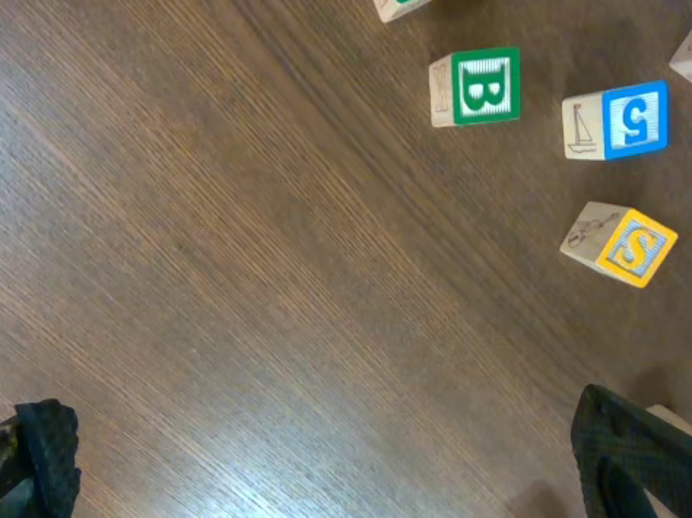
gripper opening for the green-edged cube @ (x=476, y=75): 4 centimetres
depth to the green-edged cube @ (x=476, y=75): 20 centimetres
